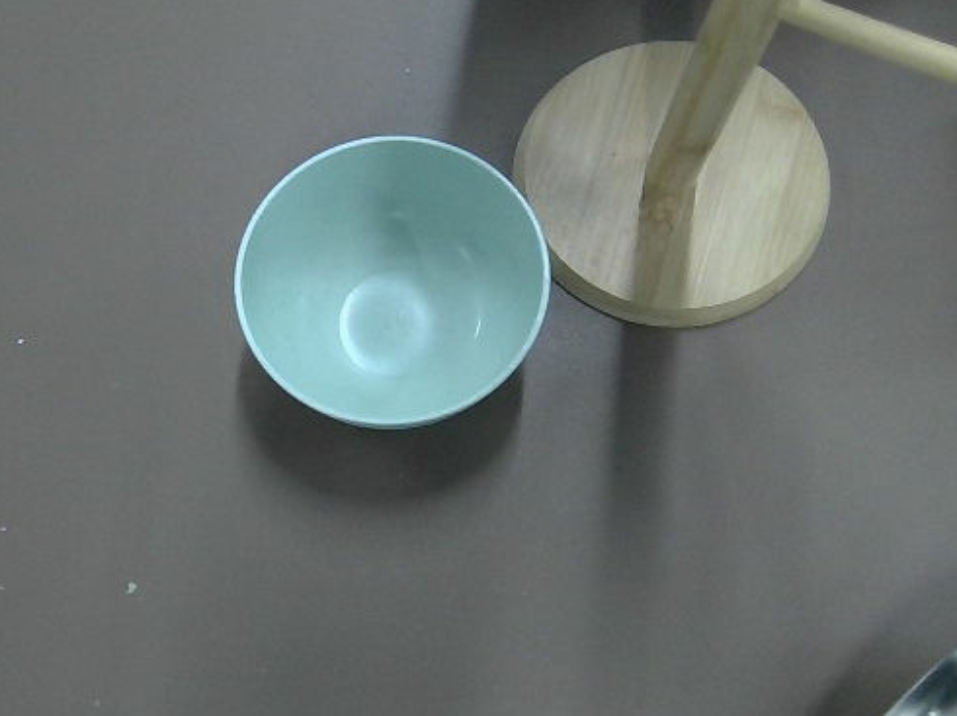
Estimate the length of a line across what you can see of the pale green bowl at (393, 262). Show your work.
Real span ≈ 13.2 cm
Edge pixels: (235, 281), (547, 281)
Apparent span = 547 - 235 = 312 px
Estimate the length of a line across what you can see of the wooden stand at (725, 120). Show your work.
Real span ≈ 12.3 cm
Edge pixels: (652, 43), (823, 223)
Apparent span = √((823 - 652)² + (223 - 43)²) = 248 px
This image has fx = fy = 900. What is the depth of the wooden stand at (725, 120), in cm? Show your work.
Distance = focal length · real span / apparent span = 900 · 12.3 / 248 = 44.6 cm
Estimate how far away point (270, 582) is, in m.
0.408
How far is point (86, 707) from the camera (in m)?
0.399
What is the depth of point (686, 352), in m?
0.423
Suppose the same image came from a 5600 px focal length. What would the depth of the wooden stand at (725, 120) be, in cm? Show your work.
Distance = focal length · real span / apparent span = 5600 · 12.3 / 248 = 277.7 cm
